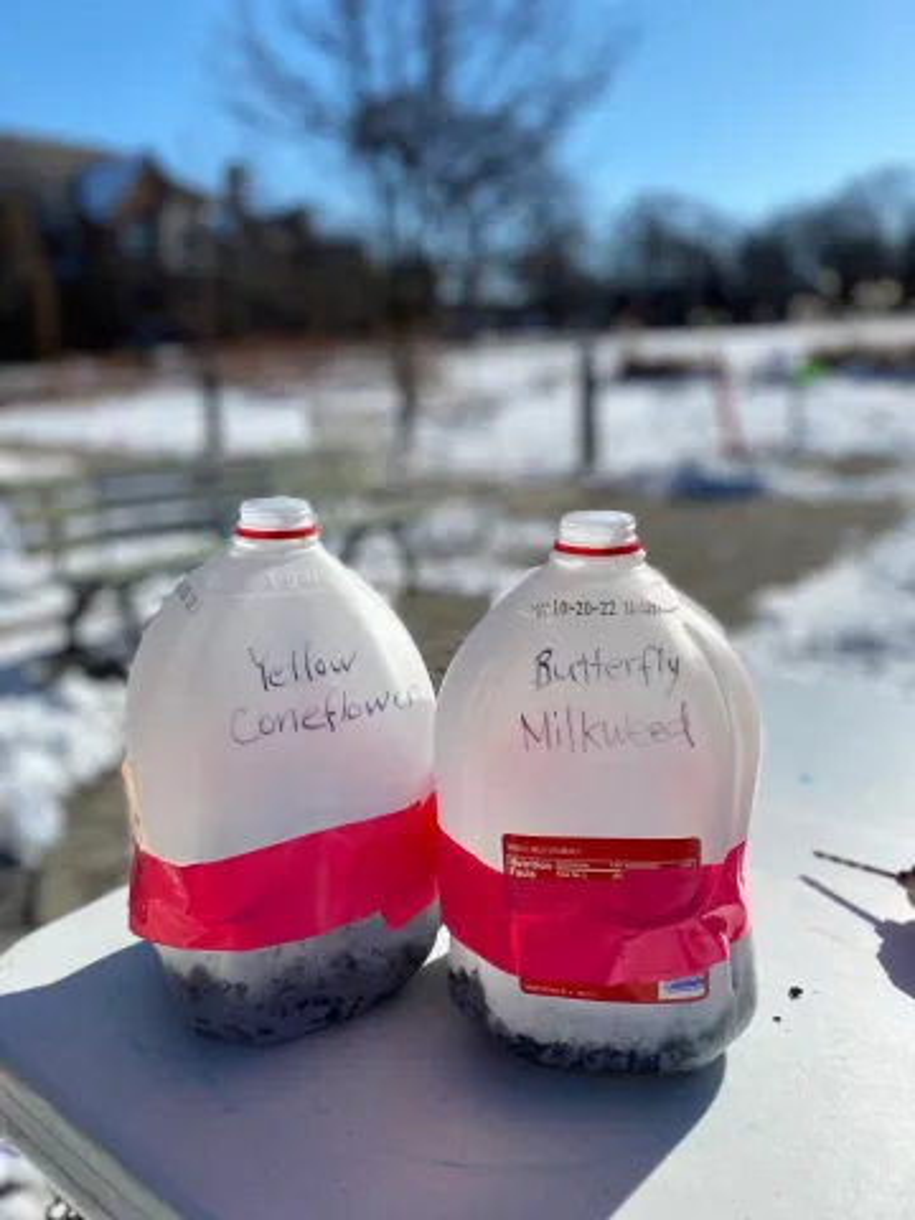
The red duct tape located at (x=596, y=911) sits 779 millimetres from the camera.
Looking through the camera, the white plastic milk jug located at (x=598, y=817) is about 770 millimetres away.
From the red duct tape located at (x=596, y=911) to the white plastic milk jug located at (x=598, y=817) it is 45 millimetres.
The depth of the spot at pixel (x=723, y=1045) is 812 millimetres.
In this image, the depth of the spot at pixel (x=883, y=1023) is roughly 859 millimetres.
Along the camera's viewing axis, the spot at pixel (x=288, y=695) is 806 millimetres out.
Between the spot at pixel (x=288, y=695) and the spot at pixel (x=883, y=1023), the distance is 344 millimetres.
